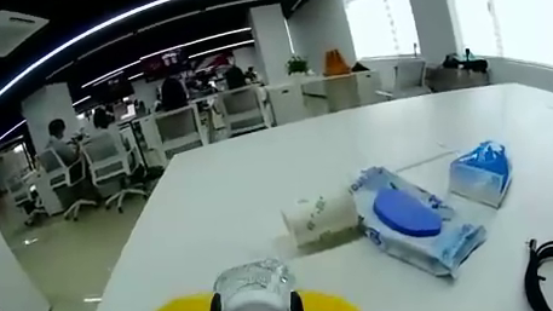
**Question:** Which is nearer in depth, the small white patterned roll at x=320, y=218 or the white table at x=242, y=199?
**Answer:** the small white patterned roll

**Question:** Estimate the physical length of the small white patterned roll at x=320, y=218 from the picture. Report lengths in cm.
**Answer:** 9.0 cm

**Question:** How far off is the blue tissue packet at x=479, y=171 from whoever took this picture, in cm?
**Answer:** 28.6 cm

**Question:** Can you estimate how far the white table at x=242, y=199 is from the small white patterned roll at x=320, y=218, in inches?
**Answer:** 8.9 in

